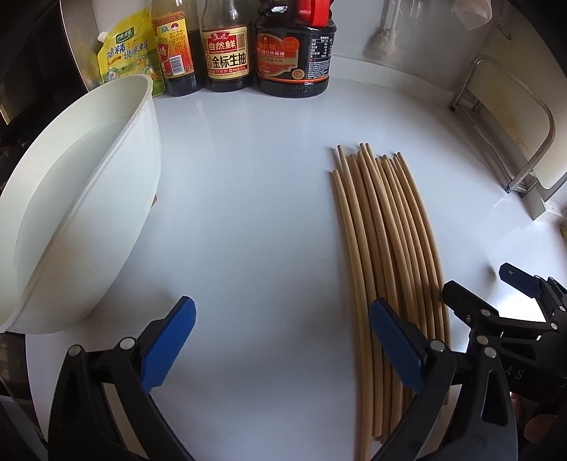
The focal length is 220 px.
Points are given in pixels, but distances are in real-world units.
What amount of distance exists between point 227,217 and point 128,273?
9.1 centimetres

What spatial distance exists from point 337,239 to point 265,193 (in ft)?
0.22

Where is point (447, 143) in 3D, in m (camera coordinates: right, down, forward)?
(0.235, -0.134, 0.223)

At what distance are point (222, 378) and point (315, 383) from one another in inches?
2.24

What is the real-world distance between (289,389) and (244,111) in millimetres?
268

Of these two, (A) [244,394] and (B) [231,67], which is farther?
(B) [231,67]

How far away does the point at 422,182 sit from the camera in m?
0.18

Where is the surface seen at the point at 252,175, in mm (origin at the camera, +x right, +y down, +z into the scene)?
(-26, -52, 176)

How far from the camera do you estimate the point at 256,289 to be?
13.5cm

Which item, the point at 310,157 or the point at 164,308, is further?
the point at 310,157

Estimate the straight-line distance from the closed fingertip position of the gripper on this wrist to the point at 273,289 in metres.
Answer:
0.008

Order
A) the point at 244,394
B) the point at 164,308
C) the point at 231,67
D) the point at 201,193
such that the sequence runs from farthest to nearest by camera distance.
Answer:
the point at 231,67
the point at 201,193
the point at 164,308
the point at 244,394

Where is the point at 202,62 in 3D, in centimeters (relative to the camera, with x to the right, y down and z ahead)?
(-11.4, -24.8, 22.0)

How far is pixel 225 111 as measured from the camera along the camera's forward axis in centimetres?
22.2

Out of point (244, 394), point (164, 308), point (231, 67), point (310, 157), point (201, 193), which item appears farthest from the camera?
point (231, 67)

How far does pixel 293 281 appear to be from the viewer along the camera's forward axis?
138 mm

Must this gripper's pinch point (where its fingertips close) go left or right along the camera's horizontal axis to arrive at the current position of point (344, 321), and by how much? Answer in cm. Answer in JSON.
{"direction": "right", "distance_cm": 4.0}

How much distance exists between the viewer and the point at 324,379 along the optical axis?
0.363ft

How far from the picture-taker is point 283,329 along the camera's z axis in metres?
0.12

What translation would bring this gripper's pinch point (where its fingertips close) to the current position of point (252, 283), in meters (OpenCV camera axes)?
(-0.019, -0.005, 0.006)

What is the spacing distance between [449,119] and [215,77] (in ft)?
1.30

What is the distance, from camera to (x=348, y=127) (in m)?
0.21

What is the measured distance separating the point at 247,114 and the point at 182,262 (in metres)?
0.18

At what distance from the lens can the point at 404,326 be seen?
0.261 feet

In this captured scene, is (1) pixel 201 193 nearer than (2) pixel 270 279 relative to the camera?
No

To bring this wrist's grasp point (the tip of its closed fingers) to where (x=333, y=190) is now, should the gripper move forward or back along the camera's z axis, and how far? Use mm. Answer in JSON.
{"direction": "forward", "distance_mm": 41}

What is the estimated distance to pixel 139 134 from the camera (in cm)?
10.3
